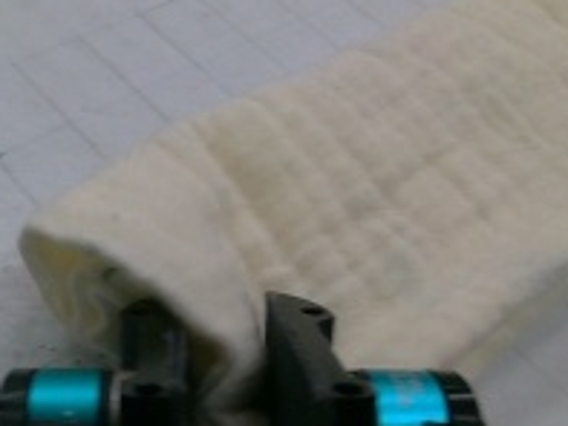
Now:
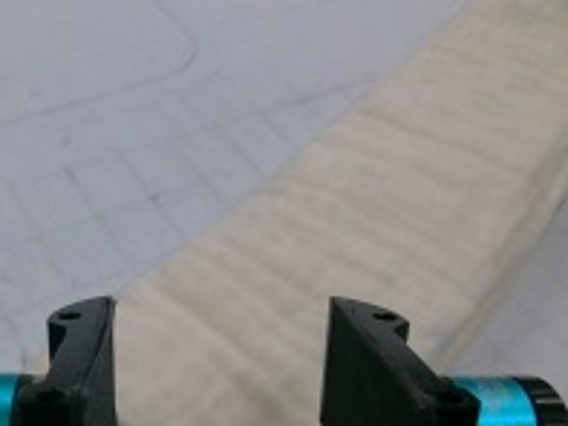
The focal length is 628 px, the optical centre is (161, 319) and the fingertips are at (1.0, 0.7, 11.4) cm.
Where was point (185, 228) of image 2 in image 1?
[46, 199]
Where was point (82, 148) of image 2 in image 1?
out of view
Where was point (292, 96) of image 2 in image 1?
out of view
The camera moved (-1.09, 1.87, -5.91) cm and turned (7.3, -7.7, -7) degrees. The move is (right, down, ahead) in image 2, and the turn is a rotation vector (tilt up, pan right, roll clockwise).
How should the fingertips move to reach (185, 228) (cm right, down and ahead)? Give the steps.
Same point in image 1: (46, 199)
Lens distortion: small
Corrected for the turn = (46, 199) rotated by (-7.3, 7.7, 7) degrees = (143, 274)
Parallax in y = 274 − 228 = 46 px
Pixels from centre = 274 − 319 = -45 px
Depth = (focal length × move down − pixels from centre × move ahead) / parallax = (628 × 1.87 − (-45) × (-5.91)) / 46 = (1174.36 − 265.95) / 46 = 908.41 / 46 = 19.7 cm
Right of the camera = (x − centre x) × depth / focal length = (185 − 161) × 19.7 / 628 = 0.8 cm
Down from the camera = (y − centre y) × depth / focal length = (228 − 319) × 19.7 / 628 = -2.9 cm
From the fingertips = (right, down, depth) − fingertips = (0.8, -2.9, 19.7) − (1.0, 0.7, 11.4) = (-0.2, -3.6, 8.3) cm
Between the fingers? no
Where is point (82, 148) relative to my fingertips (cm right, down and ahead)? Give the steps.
Same point in image 1: out of view, so can't triangulate
Estimated depth ≈ 21.5 cm
Right of the camera = (x − centre x) × depth / focal length = (82 − 161) × 21.5 / 628 = -2.7 cm
Down from the camera = (y − centre y) × depth / focal length = (148 − 319) × 21.5 / 628 = -5.9 cm
From the fingertips = (right, down, depth) − fingertips = (-2.7, -5.9, 21.5) − (1.0, 0.7, 11.4) = (-3.7, -6.6, 10.1) cm
Between the fingers? no
